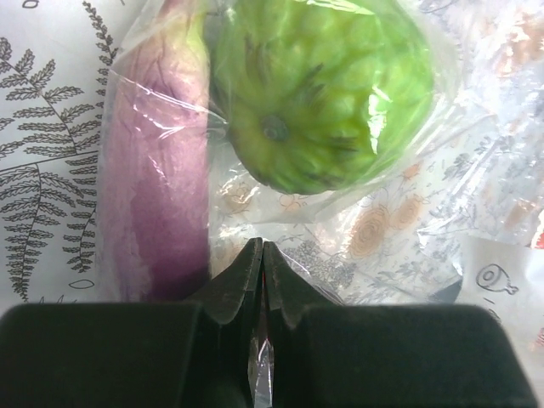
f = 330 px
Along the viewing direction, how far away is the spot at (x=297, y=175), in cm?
11.2cm
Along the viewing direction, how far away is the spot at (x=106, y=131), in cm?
9.6cm
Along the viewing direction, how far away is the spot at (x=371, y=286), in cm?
27.2cm
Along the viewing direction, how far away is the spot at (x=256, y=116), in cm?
10.4cm
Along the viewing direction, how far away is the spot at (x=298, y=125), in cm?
9.8cm
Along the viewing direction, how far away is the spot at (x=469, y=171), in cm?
28.2cm
